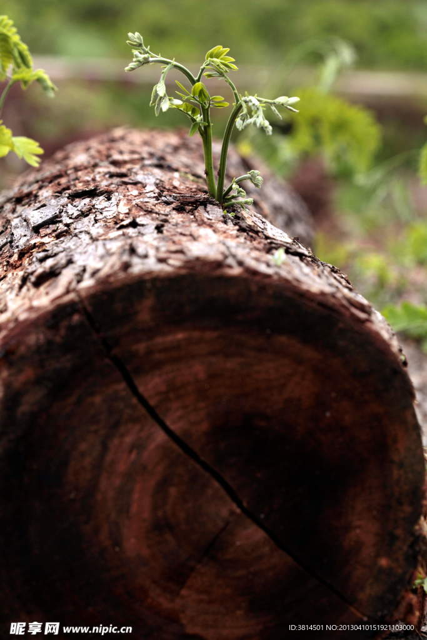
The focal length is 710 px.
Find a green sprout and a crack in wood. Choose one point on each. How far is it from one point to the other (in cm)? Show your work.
Green sprout: at (202, 112), depth ≈ 41.1 cm
Crack in wood: at (202, 461), depth ≈ 38.5 cm
Offset across the image ≈ 19.7 cm
Depth offset = 41.1 - 38.5 = 2.6 cm
Distance = √(offset across the image² + depth offset²) = √(19.7² + 2.6²) = 19.9 cm
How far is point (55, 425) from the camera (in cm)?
36.8
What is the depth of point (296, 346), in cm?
37.5
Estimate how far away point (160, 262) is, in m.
0.367
